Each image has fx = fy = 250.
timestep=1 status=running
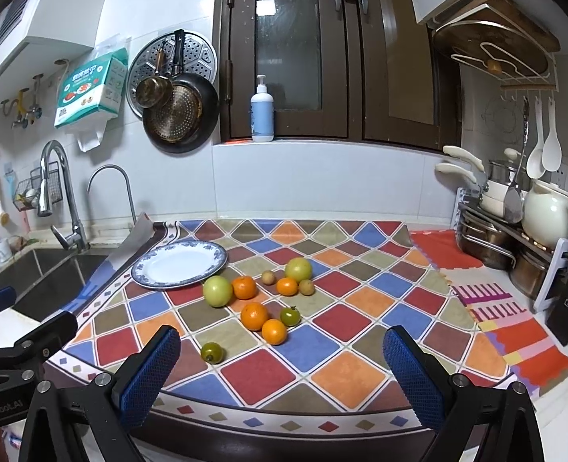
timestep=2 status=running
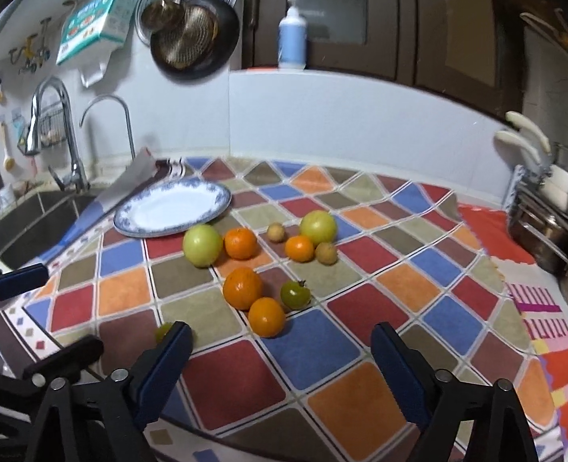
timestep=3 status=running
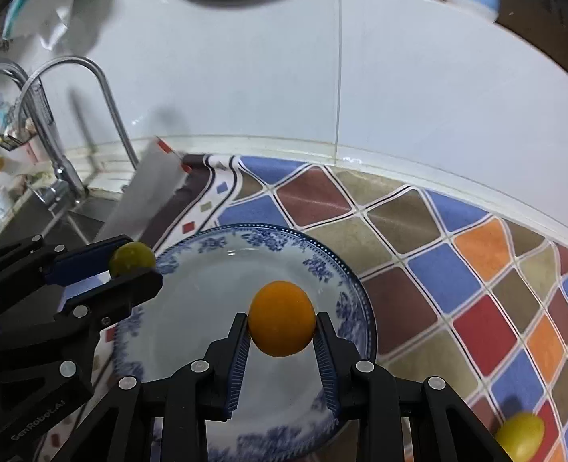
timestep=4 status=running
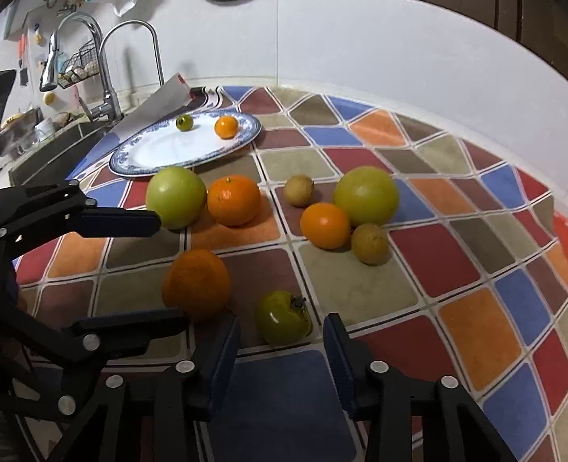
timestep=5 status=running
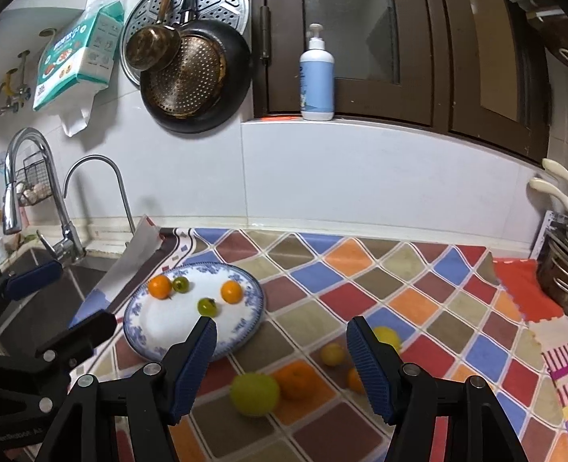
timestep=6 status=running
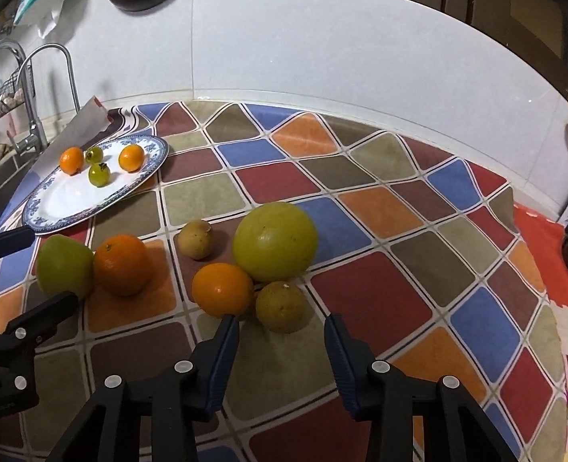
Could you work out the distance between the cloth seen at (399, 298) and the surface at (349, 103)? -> About 0.277 metres.
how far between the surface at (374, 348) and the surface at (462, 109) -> About 0.344 metres.
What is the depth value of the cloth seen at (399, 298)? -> About 0.154 metres.
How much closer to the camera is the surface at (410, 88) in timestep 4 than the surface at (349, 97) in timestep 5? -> 0.118 metres.
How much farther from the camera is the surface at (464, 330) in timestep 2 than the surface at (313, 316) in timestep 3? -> 0.101 metres.
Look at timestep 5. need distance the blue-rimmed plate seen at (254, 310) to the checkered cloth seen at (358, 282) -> About 0.183 metres.
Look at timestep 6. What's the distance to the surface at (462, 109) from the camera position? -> About 0.252 metres.
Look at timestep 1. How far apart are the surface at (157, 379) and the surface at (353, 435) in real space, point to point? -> About 0.209 metres.
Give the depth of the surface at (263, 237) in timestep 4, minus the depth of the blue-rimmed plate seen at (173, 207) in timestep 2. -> -0.233 metres.
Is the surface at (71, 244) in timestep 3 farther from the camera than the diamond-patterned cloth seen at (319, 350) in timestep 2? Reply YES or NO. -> YES.
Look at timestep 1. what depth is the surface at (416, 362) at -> About 0.073 metres.
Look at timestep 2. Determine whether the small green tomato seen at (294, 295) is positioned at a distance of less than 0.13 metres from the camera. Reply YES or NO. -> NO.
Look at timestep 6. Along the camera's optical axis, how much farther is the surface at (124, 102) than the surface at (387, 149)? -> About 0.086 metres.
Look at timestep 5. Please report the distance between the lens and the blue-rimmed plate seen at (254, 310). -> About 0.326 metres.
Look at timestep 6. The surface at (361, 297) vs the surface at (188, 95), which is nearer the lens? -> The surface at (361, 297).
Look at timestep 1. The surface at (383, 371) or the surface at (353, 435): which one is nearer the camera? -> The surface at (353, 435).
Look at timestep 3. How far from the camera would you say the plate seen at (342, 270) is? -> About 0.205 metres.
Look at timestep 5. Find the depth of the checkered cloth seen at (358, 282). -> About 0.397 metres.
